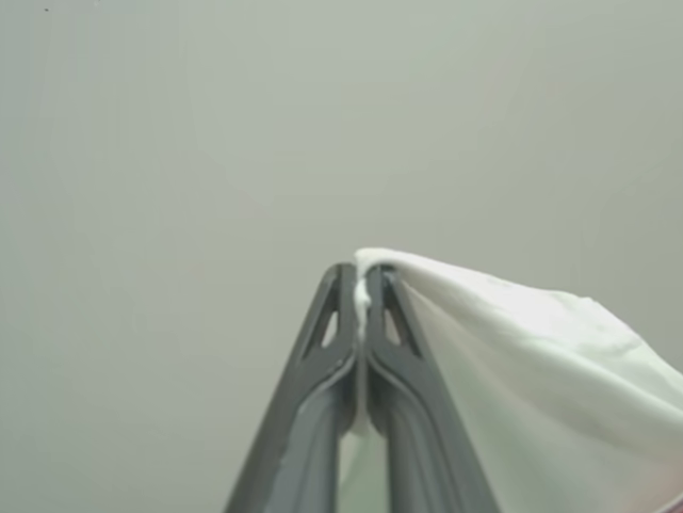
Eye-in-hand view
point (x=308, y=33) depth (from camera): 62.2 cm
camera-to-point (x=61, y=212) distance: 61.8 cm
point (x=31, y=151) z distance from camera: 60.9 cm
point (x=184, y=481) to point (x=308, y=33) dist: 57.9 cm
depth reading for point (x=220, y=457): 66.0 cm
sensor-to-point (x=245, y=311) distance: 64.7 cm
distance from camera to point (x=184, y=481): 65.9 cm
camera-to-point (x=357, y=79) distance: 63.3 cm
